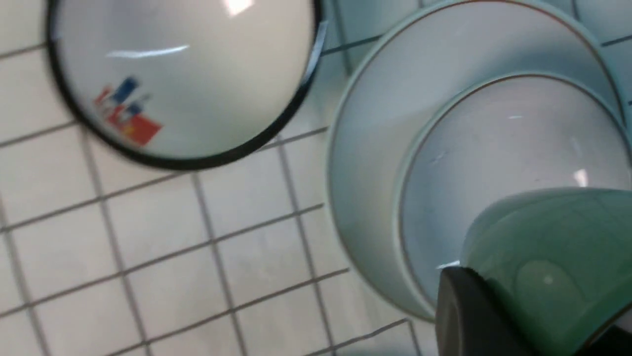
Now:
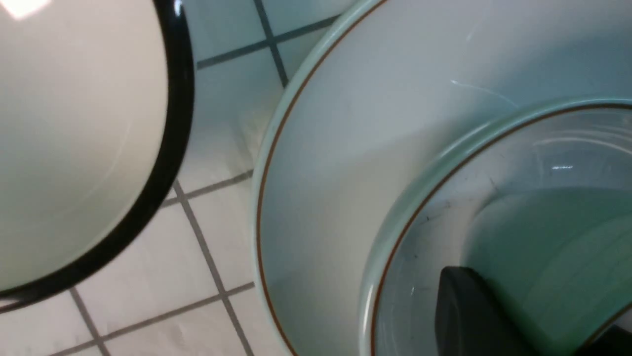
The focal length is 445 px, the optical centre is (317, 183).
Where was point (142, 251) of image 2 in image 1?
[250, 177]
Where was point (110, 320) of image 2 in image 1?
[222, 226]
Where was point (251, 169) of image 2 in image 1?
[325, 126]
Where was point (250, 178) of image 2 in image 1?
[324, 131]
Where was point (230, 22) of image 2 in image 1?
[320, 34]
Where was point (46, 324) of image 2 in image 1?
[180, 222]
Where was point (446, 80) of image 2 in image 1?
[451, 79]
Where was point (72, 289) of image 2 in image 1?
[201, 199]
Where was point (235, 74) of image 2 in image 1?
[320, 66]
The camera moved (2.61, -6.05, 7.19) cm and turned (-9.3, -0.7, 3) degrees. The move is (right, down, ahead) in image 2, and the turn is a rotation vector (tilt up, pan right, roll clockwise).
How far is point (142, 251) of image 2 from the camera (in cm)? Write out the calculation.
In image 1: (250, 177)
Lens distortion: small
With the camera's turn undone = (250, 177) rotated by (9.3, 0.7, -3) degrees = (252, 108)
Disparity in y = 108 - 251 = -143 px
Pixels from centre = 108 - 183 = -75 px
Depth = (focal length × move down - pixels from centre × move ahead) / disparity = (445 × (-6.05) - (-75) × 7.19) / (-143) = (-2692.25 - (-539.25)) / (-143) = -2153 / (-143) = 15.1 cm
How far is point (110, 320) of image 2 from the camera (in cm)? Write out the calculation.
In image 1: (222, 226)
Lens distortion: small
With the camera's turn undone = (222, 226) rotated by (9.3, 0.7, -3) degrees = (228, 158)
Disparity in y = 158 - 320 = -162 px
Pixels from centre = 158 - 183 = -25 px
Depth = (focal length × move down - pixels from centre × move ahead) / disparity = (445 × (-6.05) - (-25) × 7.19) / (-162) = (-2692.25 - (-179.75)) / (-162) = -2512.5 / (-162) = 15.5 cm
